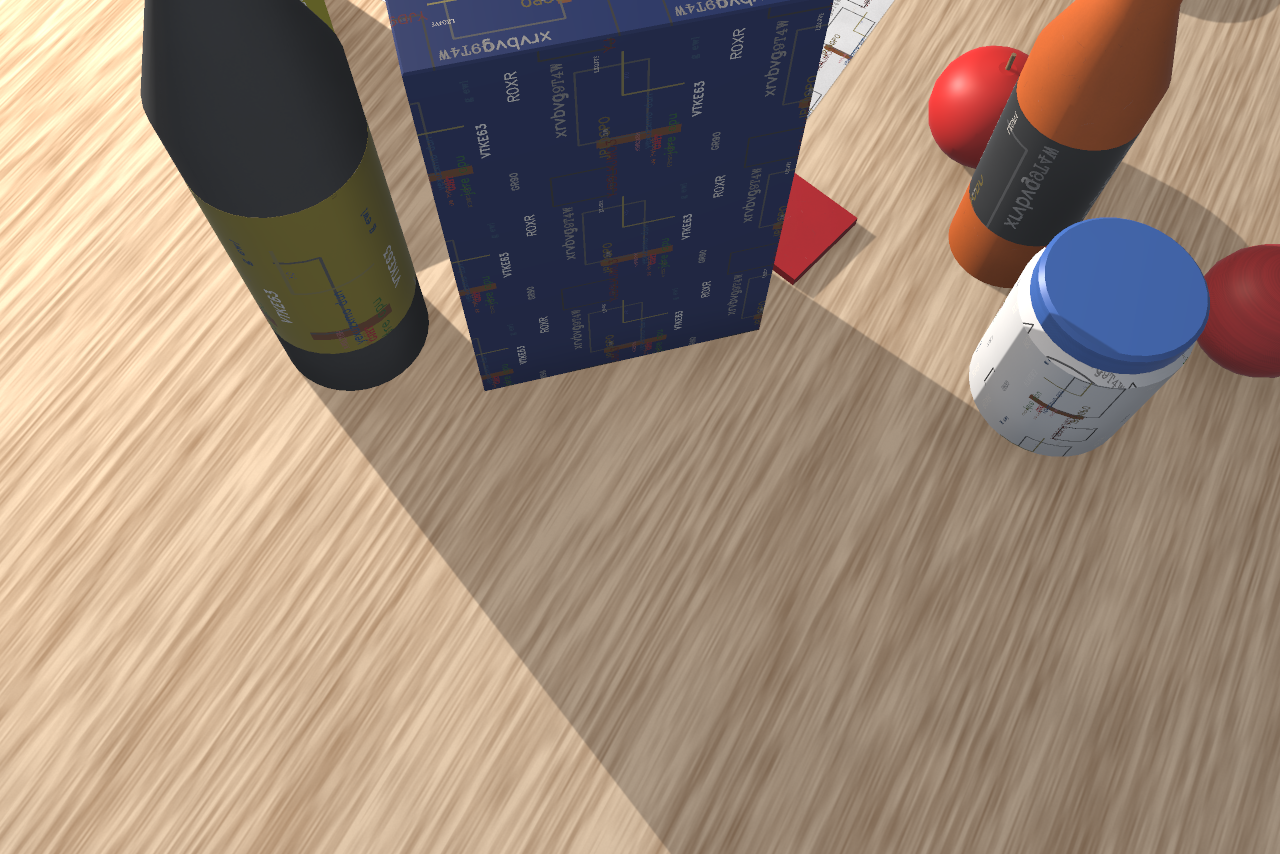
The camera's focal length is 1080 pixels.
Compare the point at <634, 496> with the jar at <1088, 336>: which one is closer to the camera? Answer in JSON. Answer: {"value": "jar at <1088, 336>"}
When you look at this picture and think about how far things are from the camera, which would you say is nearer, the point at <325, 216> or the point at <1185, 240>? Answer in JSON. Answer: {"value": "point at <325, 216>"}
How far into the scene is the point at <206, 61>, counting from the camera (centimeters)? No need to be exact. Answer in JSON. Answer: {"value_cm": 36}
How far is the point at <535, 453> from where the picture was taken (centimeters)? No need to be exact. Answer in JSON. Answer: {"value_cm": 54}
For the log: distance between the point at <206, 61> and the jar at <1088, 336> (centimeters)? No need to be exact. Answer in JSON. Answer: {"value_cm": 36}
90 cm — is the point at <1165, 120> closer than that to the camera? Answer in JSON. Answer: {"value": true}
